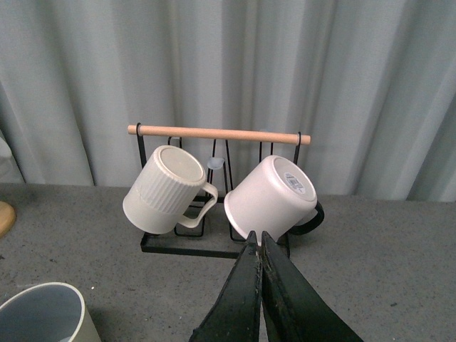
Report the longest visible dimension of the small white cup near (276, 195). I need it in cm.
11.7 cm
